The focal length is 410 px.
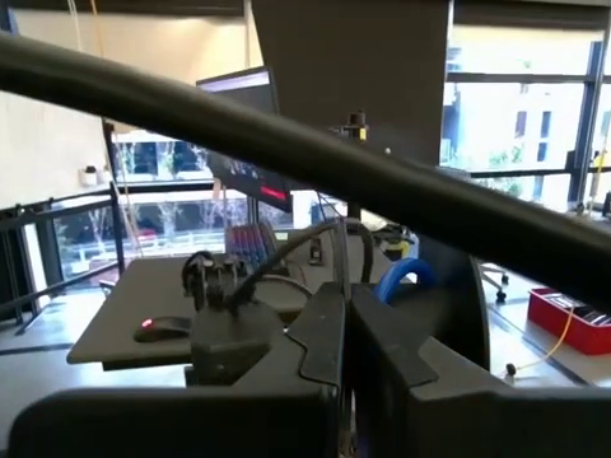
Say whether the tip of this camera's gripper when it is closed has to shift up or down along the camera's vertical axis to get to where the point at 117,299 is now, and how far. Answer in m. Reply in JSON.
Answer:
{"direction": "down", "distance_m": 0.174}

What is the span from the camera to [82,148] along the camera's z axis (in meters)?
2.955

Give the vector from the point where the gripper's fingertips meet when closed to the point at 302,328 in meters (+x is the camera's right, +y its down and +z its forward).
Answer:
(-0.011, 0.000, -0.033)

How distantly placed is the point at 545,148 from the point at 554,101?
45.5cm

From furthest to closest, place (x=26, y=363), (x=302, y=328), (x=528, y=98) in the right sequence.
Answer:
(x=528, y=98) > (x=26, y=363) > (x=302, y=328)

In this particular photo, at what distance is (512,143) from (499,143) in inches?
5.59

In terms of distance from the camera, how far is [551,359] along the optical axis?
97.83 inches

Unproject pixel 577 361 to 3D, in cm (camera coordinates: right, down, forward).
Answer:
(163.7, 80.2, 244.5)

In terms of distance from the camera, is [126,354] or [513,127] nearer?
[126,354]

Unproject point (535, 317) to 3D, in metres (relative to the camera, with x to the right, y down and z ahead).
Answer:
(1.654, 0.637, 2.931)

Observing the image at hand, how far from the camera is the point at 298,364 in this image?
0.063m

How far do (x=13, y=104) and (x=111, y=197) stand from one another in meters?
0.918

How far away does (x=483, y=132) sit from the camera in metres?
3.934

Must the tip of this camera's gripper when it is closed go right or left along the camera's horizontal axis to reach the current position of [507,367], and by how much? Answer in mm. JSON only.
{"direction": "right", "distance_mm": 1174}

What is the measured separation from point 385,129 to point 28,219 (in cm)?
276.7

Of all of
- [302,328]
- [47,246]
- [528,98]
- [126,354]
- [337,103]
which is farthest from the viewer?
[528,98]

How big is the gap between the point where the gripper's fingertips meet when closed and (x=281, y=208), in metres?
0.891

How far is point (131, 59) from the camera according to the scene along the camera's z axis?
10.047 ft

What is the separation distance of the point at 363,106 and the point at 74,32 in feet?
7.405

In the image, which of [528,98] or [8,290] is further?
[528,98]

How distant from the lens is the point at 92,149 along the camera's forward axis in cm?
303.1

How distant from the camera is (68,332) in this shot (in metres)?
2.827

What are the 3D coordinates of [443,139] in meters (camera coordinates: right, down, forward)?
(1.298, -0.843, 3.851)

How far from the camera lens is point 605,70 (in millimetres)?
3951

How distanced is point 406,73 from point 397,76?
8.5 cm

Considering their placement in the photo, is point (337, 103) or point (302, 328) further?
point (337, 103)

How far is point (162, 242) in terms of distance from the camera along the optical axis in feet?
11.172
